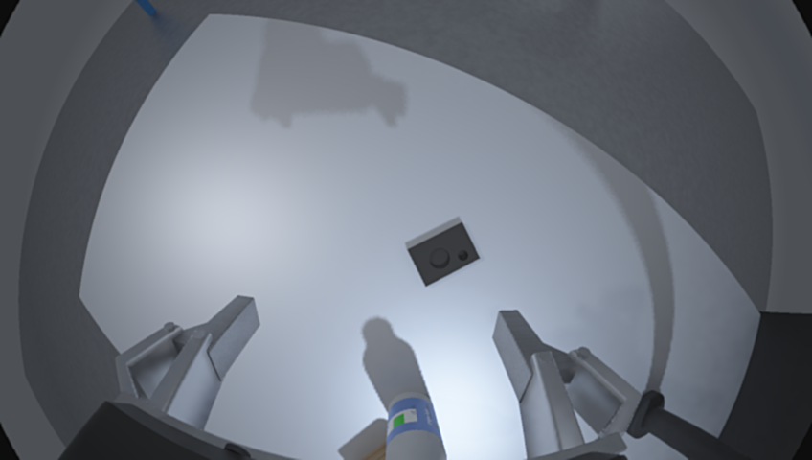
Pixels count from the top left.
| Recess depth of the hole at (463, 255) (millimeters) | 8 mm |
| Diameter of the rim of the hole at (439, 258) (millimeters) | 22 mm |
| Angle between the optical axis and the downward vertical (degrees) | 7 degrees |
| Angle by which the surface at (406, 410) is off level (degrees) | 90 degrees |
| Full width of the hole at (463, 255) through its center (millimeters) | 12 mm |
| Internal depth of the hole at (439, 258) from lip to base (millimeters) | 6 mm |
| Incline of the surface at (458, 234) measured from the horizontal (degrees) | 0 degrees |
